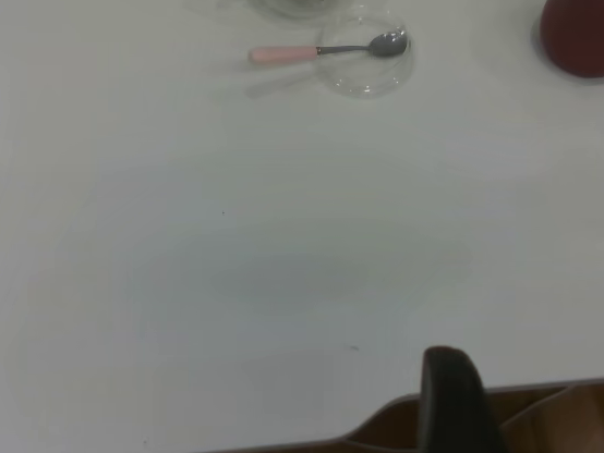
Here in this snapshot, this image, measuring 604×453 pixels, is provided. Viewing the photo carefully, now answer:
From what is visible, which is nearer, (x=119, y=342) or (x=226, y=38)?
(x=119, y=342)

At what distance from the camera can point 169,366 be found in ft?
1.543

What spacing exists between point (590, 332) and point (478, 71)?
0.238 m

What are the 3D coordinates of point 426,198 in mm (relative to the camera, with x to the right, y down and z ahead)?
(99, -22, 526)

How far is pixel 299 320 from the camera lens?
19.04 inches

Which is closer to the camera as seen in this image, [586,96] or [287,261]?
[287,261]

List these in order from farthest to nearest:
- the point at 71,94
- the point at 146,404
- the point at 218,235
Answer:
the point at 71,94, the point at 218,235, the point at 146,404

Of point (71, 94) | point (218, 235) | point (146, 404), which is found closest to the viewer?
point (146, 404)

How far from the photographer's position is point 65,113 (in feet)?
1.841

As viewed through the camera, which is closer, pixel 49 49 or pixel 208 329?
pixel 208 329

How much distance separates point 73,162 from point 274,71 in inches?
7.20

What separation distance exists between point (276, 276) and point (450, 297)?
0.130 meters

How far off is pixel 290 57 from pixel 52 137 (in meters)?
0.208

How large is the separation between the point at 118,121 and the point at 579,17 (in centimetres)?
37.6

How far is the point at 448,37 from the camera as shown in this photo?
59.2 cm

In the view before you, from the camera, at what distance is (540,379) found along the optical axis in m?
0.465

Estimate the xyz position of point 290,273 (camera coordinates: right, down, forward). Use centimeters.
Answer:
(-0.9, 3.6, 49.9)

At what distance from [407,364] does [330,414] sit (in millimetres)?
65

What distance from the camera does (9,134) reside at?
1.814 feet

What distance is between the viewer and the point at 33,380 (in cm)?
46.7

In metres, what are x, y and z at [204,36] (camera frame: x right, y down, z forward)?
(-0.086, -0.167, 0.596)

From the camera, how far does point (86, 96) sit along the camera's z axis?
569 mm

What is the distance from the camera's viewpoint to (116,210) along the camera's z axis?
0.523 metres
